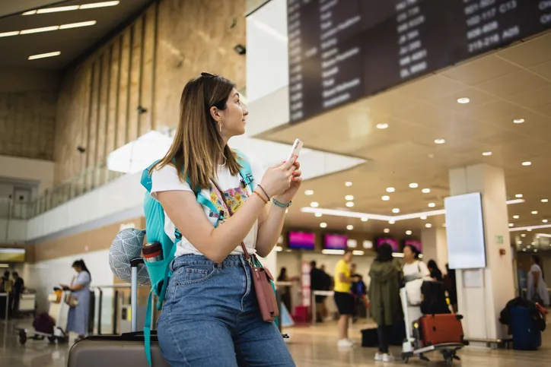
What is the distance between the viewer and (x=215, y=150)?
4.78 ft

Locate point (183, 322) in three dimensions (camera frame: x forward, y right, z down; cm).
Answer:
(123, -21, 32)

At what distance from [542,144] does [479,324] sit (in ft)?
11.0

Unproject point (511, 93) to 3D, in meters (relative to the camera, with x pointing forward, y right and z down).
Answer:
(6.45, 2.82, -1.07)

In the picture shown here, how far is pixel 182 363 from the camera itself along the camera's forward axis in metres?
1.24

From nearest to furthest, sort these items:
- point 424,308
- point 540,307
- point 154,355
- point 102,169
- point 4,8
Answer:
point 154,355 < point 4,8 < point 424,308 < point 540,307 < point 102,169

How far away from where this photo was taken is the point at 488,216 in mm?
9938

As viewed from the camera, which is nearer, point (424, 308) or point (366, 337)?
point (424, 308)

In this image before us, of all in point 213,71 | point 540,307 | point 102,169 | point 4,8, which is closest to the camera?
point 4,8

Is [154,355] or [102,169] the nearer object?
[154,355]

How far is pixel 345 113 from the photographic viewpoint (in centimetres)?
695

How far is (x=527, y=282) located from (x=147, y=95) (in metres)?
12.2

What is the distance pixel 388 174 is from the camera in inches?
433

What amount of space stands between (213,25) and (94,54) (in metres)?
8.51

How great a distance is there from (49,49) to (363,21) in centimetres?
1024

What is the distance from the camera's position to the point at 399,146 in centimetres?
883

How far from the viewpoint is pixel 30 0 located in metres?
5.17

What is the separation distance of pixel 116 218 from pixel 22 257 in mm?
2759

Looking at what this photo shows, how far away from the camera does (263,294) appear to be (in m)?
1.32

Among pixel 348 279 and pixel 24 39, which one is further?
pixel 348 279

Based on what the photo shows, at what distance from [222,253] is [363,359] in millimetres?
6734

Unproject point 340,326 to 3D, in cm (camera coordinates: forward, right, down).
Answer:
(945, 114, 251)

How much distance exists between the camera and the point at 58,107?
797 inches
